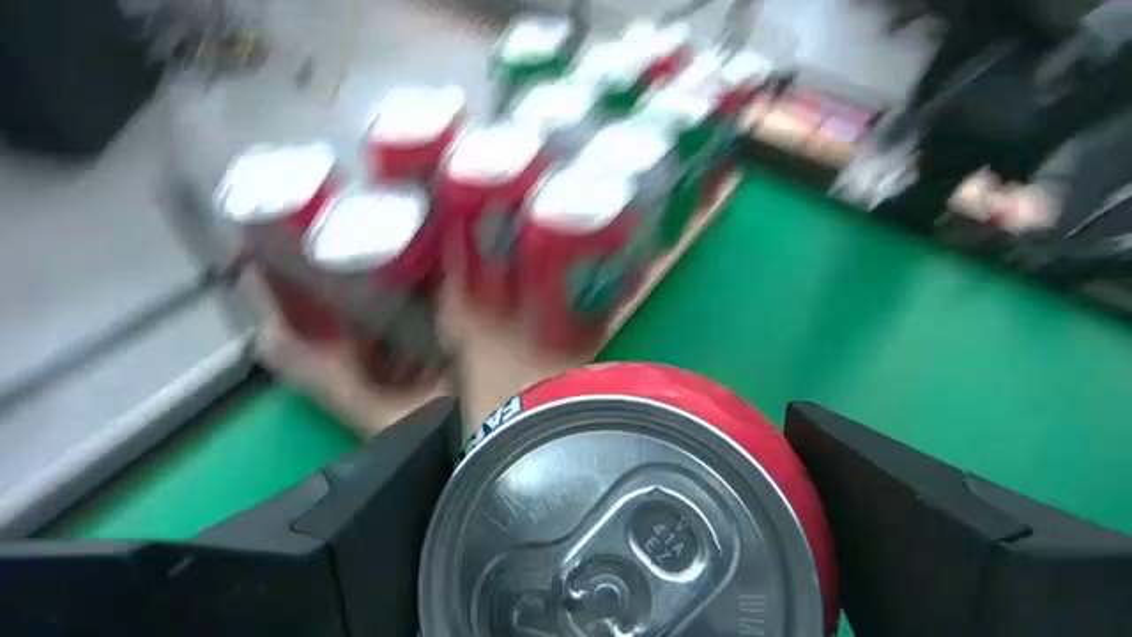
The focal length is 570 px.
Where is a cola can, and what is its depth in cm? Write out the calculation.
Position in the image: (630, 522)
Edges: (439, 499), (818, 499)
Apparent size = 818 - 439 = 379 px
Physical size ≈ 5.5 cm
Distance = focal length * physical size / apparent size = 570 * 5.5 / 379 = 8.3 cm
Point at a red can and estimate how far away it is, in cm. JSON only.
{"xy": [497, 161], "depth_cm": 34.0}
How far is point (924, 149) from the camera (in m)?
0.55
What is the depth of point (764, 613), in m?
0.08
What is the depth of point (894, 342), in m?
0.50
